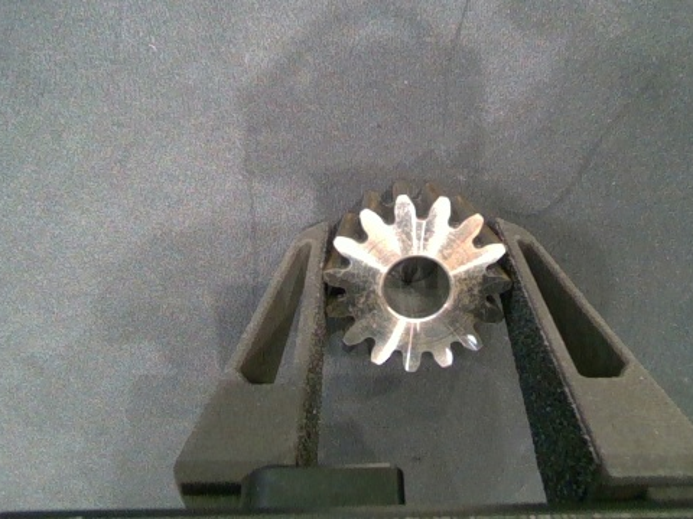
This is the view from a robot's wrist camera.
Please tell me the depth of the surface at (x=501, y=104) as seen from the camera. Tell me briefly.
The range from the camera to the surface at (x=501, y=104) is 11.2 centimeters.
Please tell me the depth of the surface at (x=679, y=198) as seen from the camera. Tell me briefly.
The range from the camera to the surface at (x=679, y=198) is 11.5 centimeters.
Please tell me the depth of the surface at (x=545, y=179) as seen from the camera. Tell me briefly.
The range from the camera to the surface at (x=545, y=179) is 11.6 centimeters.
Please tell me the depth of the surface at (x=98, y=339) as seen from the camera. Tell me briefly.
The range from the camera to the surface at (x=98, y=339) is 14.2 centimeters.
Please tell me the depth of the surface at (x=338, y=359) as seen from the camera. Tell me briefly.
The range from the camera to the surface at (x=338, y=359) is 13.7 centimeters.
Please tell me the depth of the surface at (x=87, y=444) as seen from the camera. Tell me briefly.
The range from the camera to the surface at (x=87, y=444) is 15.5 centimeters.
